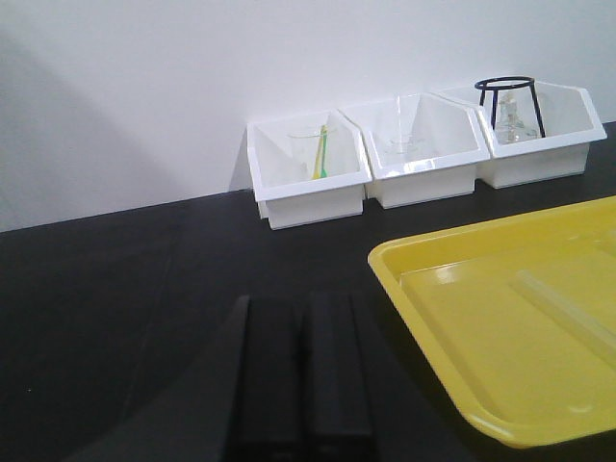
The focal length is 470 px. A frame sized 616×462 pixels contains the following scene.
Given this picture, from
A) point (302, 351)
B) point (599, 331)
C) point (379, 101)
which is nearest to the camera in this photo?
point (302, 351)

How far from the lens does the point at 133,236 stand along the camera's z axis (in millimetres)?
707

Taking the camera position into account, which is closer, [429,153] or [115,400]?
[115,400]

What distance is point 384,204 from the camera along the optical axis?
652mm

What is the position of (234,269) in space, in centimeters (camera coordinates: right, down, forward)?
(-7.6, 6.9, 56.0)

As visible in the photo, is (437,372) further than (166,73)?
No

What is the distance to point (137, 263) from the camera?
0.617m

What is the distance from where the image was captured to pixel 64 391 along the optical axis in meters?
0.404

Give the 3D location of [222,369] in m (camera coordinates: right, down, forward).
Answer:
(-0.014, 0.028, 0.085)

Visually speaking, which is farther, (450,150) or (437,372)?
(450,150)

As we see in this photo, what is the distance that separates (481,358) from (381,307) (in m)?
0.103

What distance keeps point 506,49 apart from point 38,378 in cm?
81.4

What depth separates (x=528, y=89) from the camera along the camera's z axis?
69.7 cm

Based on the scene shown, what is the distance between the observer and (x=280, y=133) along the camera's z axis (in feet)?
2.621

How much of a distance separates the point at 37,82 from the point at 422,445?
2.707ft

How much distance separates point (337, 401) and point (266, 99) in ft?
2.440

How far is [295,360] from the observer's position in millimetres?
93

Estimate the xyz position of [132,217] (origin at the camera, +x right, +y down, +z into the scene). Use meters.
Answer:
(-0.275, 0.009, 0.786)

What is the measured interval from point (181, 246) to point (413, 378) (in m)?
0.383

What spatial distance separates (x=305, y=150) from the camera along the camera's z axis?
779mm

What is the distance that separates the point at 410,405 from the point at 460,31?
0.818 meters

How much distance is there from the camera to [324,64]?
0.779 meters

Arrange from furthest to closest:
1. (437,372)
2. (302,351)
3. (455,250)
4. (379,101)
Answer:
(379,101) > (455,250) > (437,372) > (302,351)
